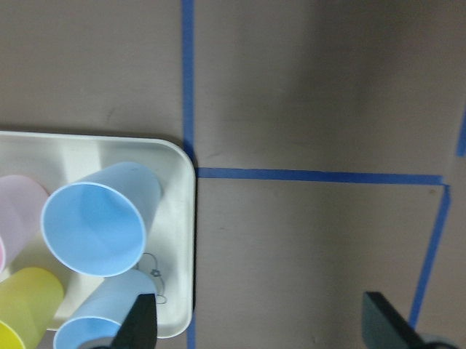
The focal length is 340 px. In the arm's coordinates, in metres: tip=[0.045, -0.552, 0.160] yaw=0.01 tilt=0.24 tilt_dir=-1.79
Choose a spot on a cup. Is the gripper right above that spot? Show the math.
Cup: at (97, 218)
Spot straight below the gripper: (257, 180)
Error right in the picture ~ -0.135 m
Error up in the picture ~ -0.021 m
Picture right, in the arm's axes = (cos(yaw), sin(yaw)) = (cos(0.01), sin(0.01)) = (1.000, 0.010)
Picture up, in the arm's axes = (-sin(yaw), cos(yaw)) = (-0.010, 1.000)
Move = error right * picture right + error up * picture up = -0.135 * (1.000, 0.010) + (-0.021) * (-0.010, 1.000) = (-0.135, -0.022) m
New position = tip + move = (0.045, -0.552) + (-0.135, -0.022) = (-0.090, -0.574) m
Distance to move = sqrt((-0.135)**2 + (-0.022)**2) = 0.137 m
Lined up (within 0.02 m)? 0.137 >= 0.02, so no
